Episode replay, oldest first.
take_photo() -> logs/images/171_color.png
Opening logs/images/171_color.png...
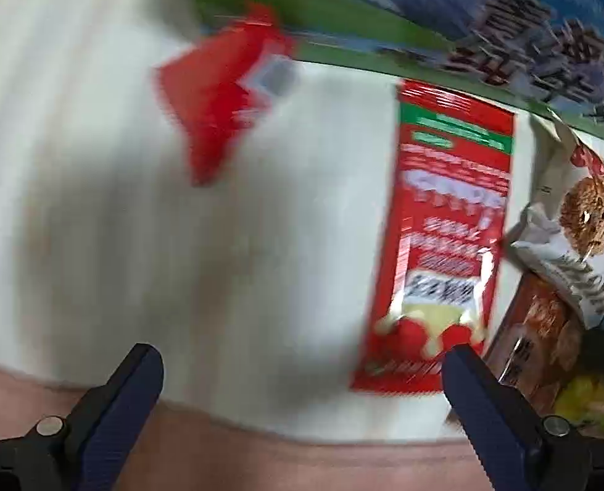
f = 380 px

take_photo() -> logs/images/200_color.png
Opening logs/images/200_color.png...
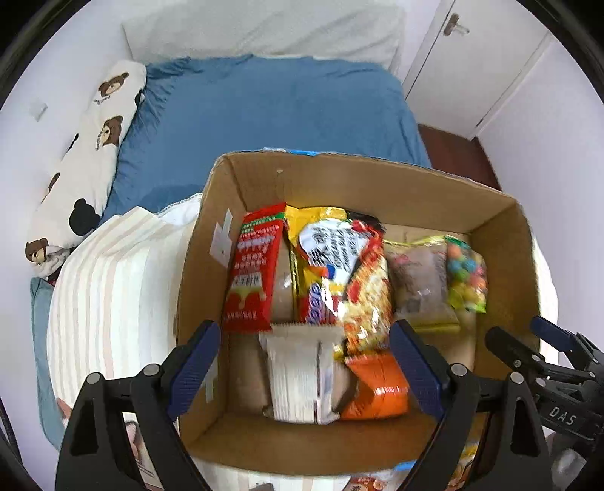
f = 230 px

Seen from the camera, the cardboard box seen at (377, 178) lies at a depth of 19.6 cm.
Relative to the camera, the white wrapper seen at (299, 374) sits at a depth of 17.6 cm.
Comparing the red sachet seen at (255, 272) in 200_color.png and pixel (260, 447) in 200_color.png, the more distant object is the red sachet seen at (255, 272) in 200_color.png.
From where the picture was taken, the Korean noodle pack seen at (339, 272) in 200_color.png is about 21.3 cm away.
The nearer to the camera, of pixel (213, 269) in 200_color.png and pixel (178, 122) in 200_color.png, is pixel (213, 269) in 200_color.png.
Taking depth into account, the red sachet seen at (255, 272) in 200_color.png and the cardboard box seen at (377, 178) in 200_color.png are 14.4 cm apart.
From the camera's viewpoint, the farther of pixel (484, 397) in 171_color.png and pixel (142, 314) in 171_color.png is pixel (142, 314) in 171_color.png.
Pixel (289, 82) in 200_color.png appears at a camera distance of 80.6 cm.
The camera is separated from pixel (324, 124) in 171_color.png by 14.2 cm.
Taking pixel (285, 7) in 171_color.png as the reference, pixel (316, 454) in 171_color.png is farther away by 3.3 cm.
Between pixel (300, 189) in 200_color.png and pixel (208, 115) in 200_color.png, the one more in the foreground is pixel (300, 189) in 200_color.png.
